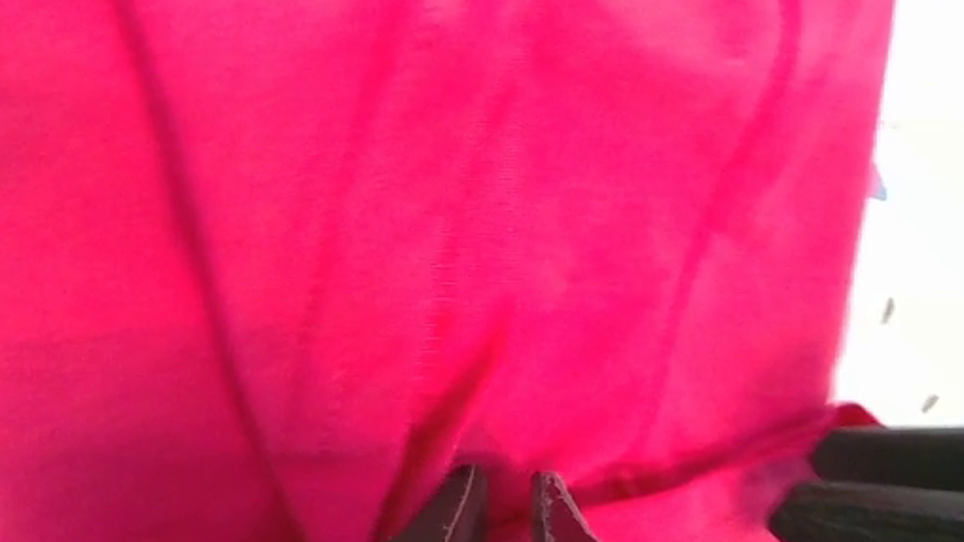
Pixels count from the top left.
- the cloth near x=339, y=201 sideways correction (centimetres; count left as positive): 3
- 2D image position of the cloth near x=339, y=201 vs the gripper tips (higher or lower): higher
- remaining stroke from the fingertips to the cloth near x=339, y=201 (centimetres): 2
